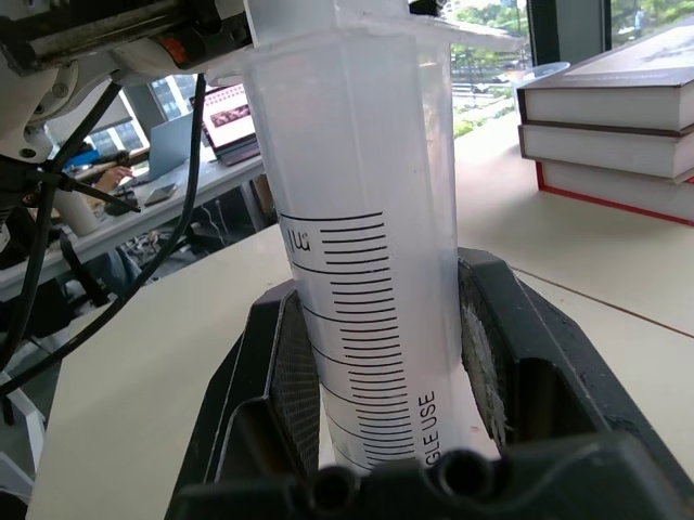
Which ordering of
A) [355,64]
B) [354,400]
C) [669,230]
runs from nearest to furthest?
1. [355,64]
2. [354,400]
3. [669,230]

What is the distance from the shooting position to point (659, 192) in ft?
1.150

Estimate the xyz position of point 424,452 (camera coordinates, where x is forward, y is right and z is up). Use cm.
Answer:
(9.3, 1.8, -4.2)

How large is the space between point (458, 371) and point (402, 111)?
5.6cm

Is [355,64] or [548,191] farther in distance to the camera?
[548,191]

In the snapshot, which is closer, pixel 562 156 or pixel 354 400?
pixel 354 400

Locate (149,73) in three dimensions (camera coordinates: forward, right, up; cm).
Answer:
(17.9, -8.1, 7.8)

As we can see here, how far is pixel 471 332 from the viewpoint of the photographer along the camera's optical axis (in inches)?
3.21

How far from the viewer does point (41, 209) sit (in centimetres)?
21.4

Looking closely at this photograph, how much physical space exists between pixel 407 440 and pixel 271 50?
0.079 m

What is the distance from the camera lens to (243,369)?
6.7 centimetres

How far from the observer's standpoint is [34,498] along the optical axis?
0.889ft

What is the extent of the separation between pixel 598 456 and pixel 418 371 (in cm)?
3.6

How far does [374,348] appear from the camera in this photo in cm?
8.1

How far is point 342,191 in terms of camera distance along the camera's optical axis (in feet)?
0.231

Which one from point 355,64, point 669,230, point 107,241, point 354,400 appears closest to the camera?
point 355,64

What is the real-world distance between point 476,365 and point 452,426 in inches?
0.89

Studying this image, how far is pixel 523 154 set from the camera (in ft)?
1.511

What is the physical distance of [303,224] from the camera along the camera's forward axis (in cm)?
7.6

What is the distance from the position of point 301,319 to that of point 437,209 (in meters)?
0.035

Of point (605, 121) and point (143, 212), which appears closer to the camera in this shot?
point (605, 121)

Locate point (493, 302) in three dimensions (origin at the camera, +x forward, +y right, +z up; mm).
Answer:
(69, 25, -7)

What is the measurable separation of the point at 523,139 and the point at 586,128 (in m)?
0.084
